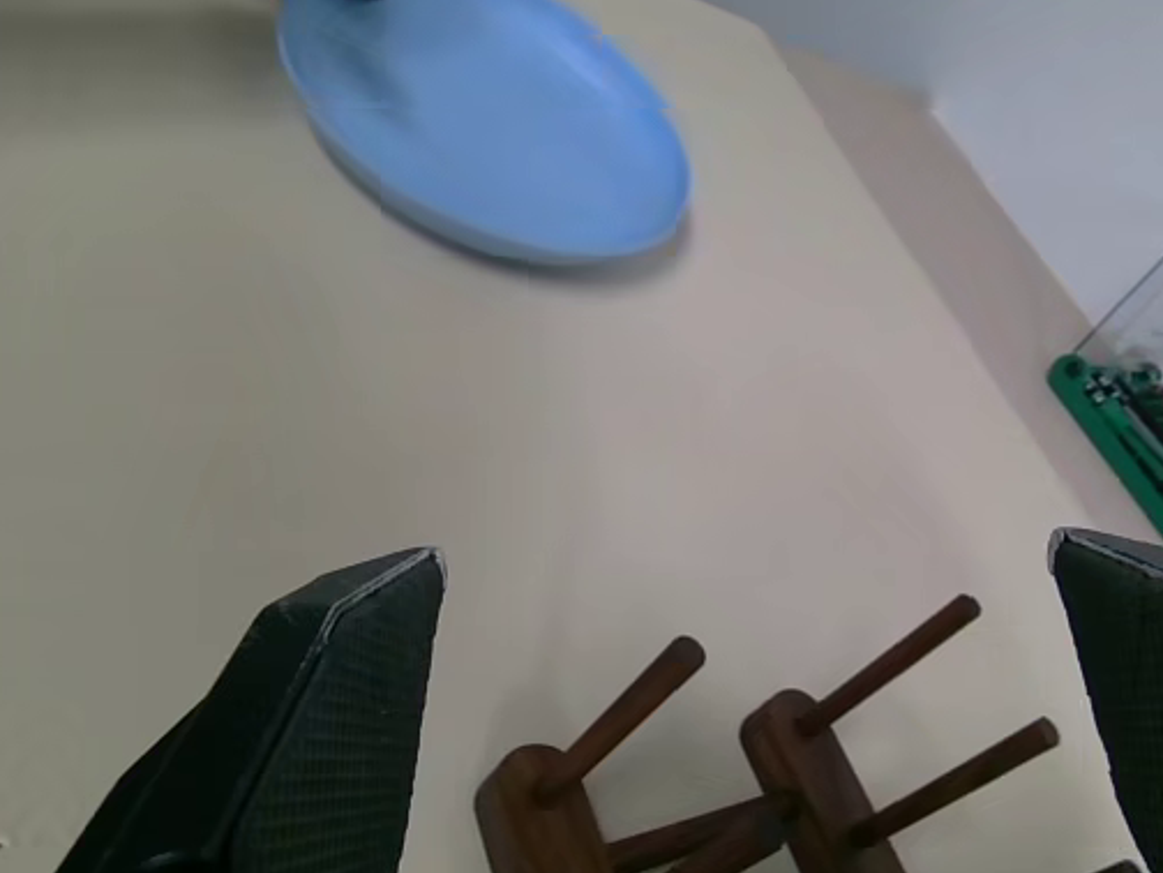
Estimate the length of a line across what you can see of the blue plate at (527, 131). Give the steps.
Physical size ≈ 18.9 cm
Edge pixels: (283, 9), (683, 209)
Size in pixels = √((683 - 283)² + (209 - 9)²) = 447 px
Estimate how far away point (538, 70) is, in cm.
46.2
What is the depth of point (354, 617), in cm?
7.7
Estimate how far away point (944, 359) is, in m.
0.548
